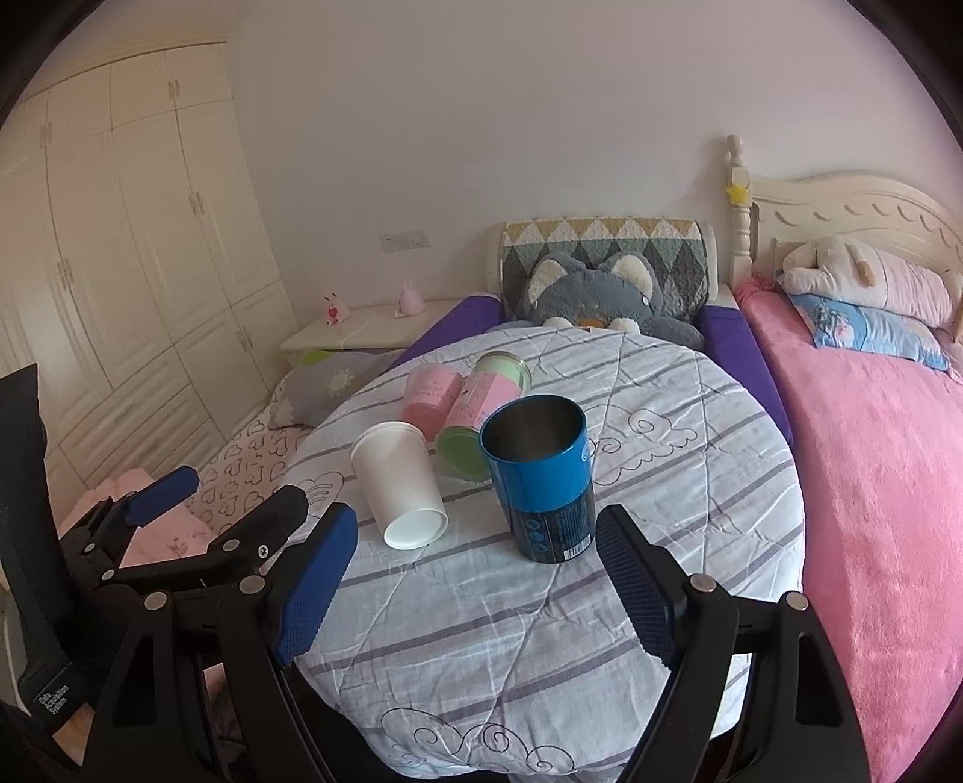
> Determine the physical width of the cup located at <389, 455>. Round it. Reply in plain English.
6 cm
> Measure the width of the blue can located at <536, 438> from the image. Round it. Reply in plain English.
Looks like 6 cm.
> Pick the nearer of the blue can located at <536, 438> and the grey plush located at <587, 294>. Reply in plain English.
The blue can, I think.
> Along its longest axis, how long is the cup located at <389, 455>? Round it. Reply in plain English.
Somewhere around 11 cm.
